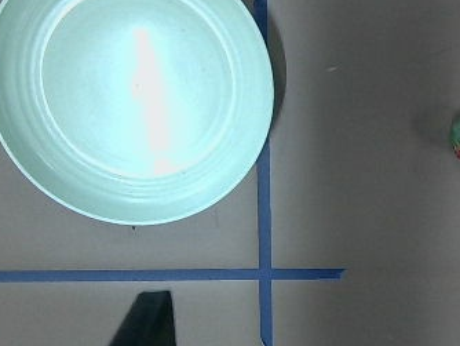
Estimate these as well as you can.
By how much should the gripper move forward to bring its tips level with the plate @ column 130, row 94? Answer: Approximately 31 centimeters.
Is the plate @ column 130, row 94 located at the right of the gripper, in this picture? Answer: No.
